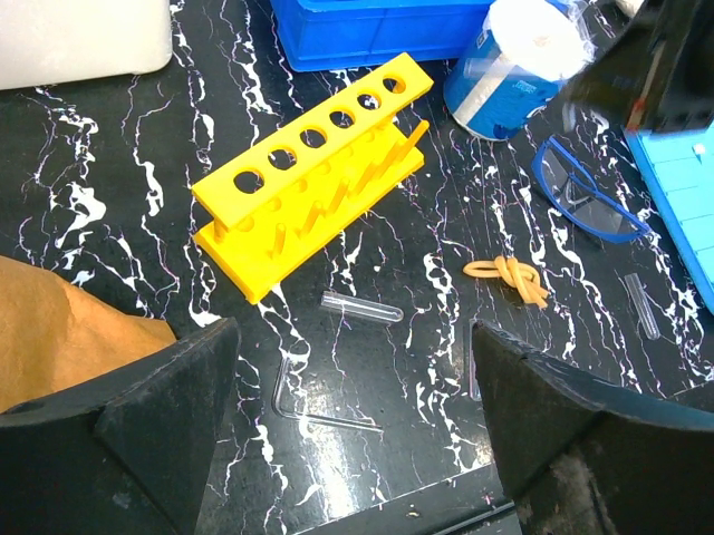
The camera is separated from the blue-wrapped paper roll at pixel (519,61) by 0.407 metres.
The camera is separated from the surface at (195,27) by 0.440 metres.
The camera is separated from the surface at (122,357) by 0.265 metres.
